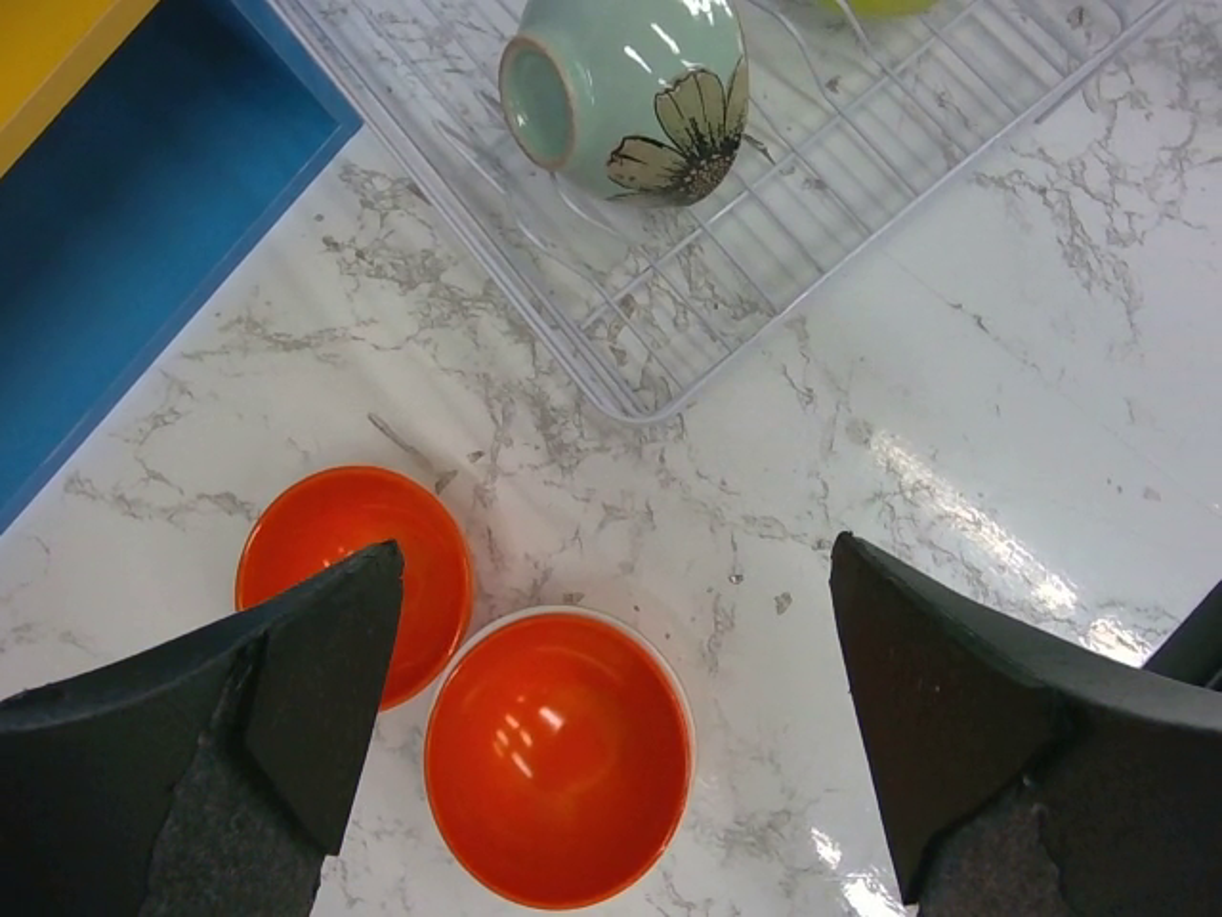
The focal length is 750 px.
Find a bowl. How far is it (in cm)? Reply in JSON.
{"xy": [558, 740], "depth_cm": 33.0}
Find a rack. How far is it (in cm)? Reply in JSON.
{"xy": [871, 113], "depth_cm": 39.2}
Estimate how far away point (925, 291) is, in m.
0.38
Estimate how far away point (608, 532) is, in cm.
38.2
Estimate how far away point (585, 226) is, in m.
0.40
